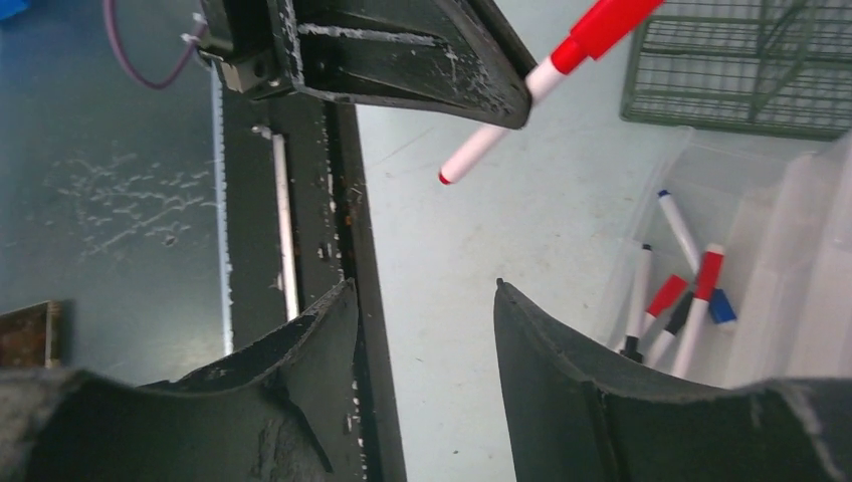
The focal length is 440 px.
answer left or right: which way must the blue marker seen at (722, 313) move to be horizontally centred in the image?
Left.
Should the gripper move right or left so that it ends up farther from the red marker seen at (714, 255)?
Left.
